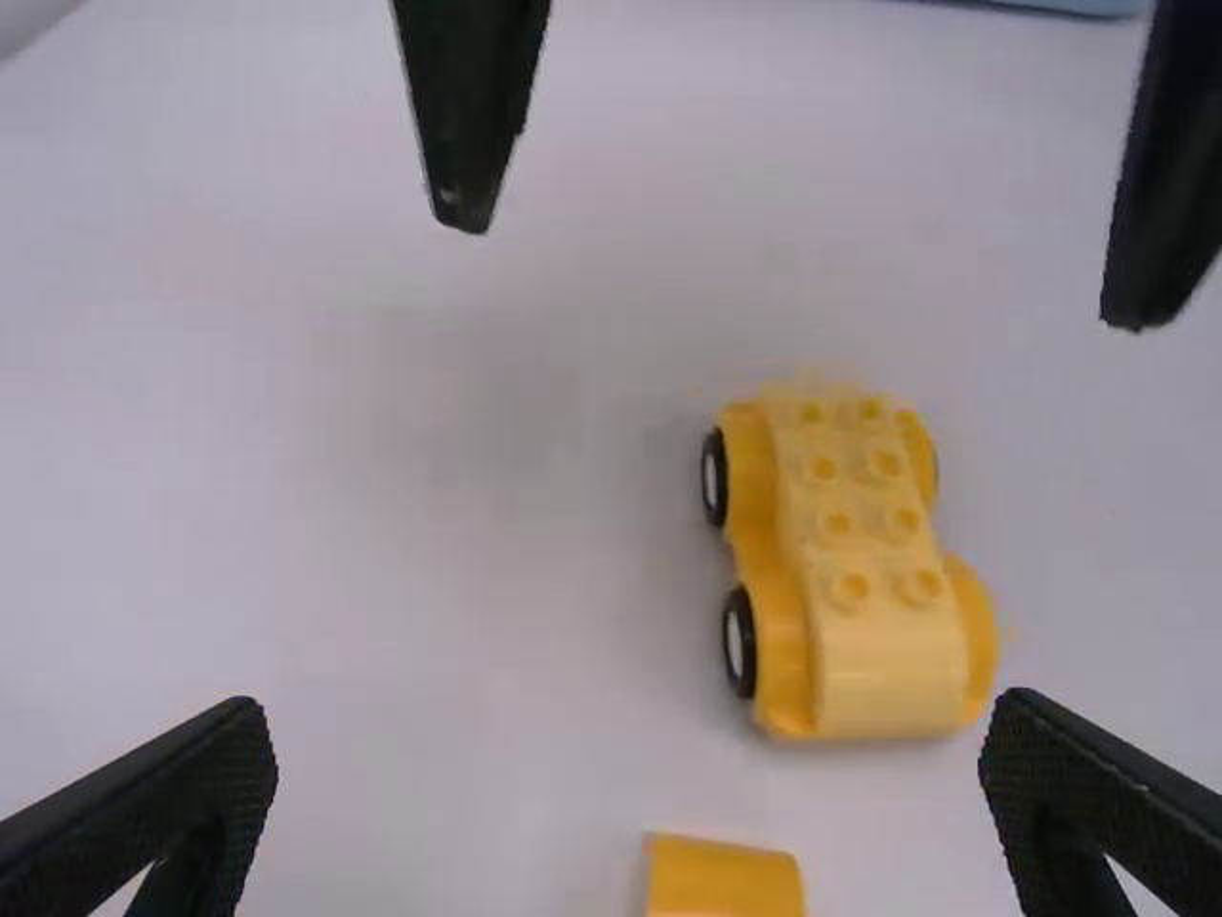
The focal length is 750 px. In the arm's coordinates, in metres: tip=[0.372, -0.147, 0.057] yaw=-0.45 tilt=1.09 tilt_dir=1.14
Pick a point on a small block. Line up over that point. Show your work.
Small block: at (722, 881)
Going straight down, the gripper lands at: (646, 847)
Error right in the picture: about 0.016 m
Error up in the picture: about -0.007 m
Picture right, in the arm's axes = (cos(yaw), sin(yaw)) = (cos(-0.45), sin(-0.45)) = (0.900, -0.435)
Picture up, in the arm's axes = (-sin(yaw), cos(yaw)) = (0.435, 0.900)
Move = error right * picture right + error up * picture up = 0.016 * (0.900, -0.435) + (-0.007) * (0.435, 0.900) = (0.011, -0.013) m
New position = tip + move = (0.372, -0.147) + (0.011, -0.013) = (0.383, -0.160) m
Length of the move = sqrt(0.011^2 + (-0.013)^2) = 0.017 m
Lined up before the move (within 0.02 m)? 0.017 < 0.02, so yes
